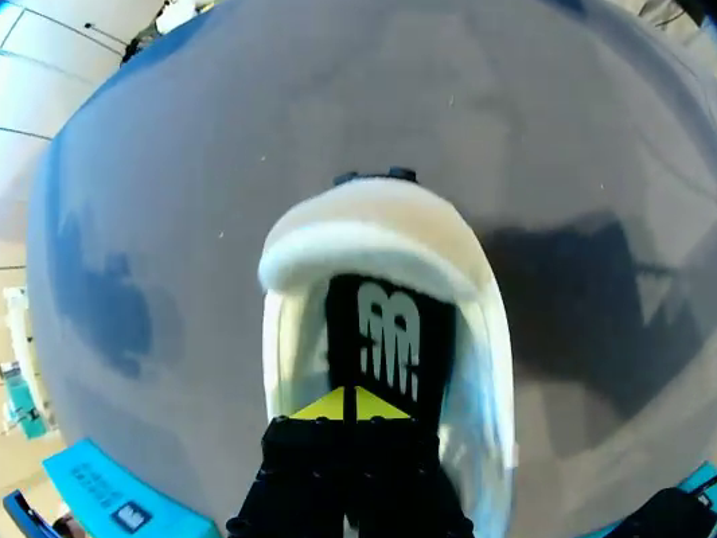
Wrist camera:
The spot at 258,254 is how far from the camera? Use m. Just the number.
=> 0.182
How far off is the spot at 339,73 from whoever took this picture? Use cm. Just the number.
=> 16.9
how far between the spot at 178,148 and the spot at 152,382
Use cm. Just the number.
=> 22.5
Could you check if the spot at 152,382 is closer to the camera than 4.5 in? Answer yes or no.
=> No.
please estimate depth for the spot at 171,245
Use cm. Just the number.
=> 19.9
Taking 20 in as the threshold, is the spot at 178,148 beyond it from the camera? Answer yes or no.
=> No.
